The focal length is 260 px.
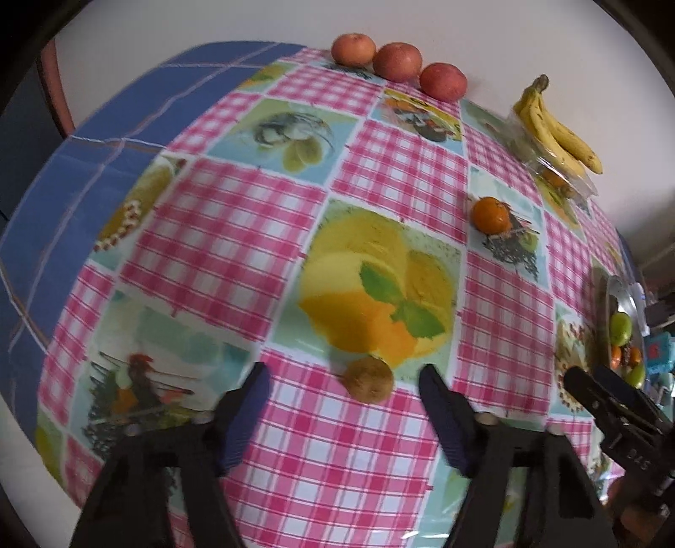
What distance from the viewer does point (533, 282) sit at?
0.664ft

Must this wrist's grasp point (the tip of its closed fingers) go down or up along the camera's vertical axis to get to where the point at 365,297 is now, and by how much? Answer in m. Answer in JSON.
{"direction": "up", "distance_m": 0.034}

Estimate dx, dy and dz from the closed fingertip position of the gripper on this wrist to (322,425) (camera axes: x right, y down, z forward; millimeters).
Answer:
(-10, 37, 1)

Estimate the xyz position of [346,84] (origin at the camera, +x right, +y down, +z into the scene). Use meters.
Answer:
(0.007, -0.274, 0.252)

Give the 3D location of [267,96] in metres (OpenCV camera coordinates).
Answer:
(-0.084, -0.227, 0.220)

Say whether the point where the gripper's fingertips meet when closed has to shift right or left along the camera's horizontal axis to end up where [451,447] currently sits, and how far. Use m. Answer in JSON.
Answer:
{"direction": "right", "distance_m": 0.036}

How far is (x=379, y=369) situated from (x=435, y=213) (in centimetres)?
14.2

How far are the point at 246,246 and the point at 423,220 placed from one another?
136mm

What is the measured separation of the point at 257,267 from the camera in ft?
0.51

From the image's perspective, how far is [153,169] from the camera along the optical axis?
165 mm

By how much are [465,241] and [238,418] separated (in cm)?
20.6

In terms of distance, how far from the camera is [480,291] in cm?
18.4

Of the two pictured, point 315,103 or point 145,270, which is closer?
point 145,270

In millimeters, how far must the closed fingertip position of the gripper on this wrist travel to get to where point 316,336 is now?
26

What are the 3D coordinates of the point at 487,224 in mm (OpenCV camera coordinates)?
(125, -62, 191)

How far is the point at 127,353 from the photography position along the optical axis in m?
0.12

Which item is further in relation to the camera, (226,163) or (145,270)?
(226,163)

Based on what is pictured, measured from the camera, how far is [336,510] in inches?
4.39

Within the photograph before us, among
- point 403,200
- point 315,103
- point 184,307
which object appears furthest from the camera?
point 315,103

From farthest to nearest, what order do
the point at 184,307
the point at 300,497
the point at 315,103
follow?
the point at 315,103 → the point at 184,307 → the point at 300,497

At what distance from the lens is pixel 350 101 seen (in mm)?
235

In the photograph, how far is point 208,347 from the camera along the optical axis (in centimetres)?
13.3

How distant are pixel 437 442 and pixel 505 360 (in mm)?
85

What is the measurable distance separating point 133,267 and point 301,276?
0.12 metres

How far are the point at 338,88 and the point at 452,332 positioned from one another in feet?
1.00

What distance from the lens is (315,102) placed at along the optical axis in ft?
0.74

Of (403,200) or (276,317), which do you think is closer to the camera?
(276,317)
